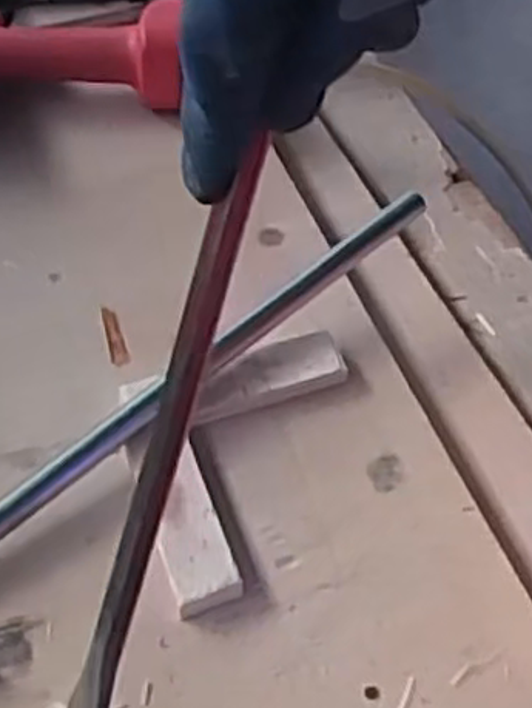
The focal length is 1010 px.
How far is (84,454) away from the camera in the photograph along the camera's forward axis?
493mm

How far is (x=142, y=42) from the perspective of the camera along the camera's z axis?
0.641m

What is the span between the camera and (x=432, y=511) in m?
0.510

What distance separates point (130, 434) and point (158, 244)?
0.148m

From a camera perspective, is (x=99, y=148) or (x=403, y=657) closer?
(x=403, y=657)

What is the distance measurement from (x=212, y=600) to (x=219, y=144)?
0.253 metres

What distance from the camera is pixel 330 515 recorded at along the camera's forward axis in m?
0.506

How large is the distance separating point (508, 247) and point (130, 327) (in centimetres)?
27.3

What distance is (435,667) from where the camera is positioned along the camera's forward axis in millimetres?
460

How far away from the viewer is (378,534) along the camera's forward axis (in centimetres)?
50.0

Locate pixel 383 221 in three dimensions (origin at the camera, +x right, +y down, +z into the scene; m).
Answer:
(0.066, -0.075, 0.570)

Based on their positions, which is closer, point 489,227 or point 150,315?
point 150,315

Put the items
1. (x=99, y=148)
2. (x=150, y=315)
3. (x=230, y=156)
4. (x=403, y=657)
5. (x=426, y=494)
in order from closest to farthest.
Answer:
(x=230, y=156) → (x=403, y=657) → (x=426, y=494) → (x=150, y=315) → (x=99, y=148)

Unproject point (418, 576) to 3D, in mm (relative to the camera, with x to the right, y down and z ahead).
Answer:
(71, 102, 487)

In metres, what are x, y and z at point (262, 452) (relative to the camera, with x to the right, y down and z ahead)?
(-0.002, 0.050, 0.523)

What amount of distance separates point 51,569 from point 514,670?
0.698 feet

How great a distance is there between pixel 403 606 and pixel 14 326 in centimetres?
26.4

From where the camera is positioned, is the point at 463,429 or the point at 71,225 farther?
the point at 71,225

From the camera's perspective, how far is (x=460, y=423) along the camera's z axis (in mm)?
564

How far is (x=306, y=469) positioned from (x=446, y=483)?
0.070m

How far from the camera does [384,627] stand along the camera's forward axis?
1.546ft

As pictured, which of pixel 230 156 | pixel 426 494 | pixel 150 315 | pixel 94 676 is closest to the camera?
pixel 230 156

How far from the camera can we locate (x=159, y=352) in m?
0.560
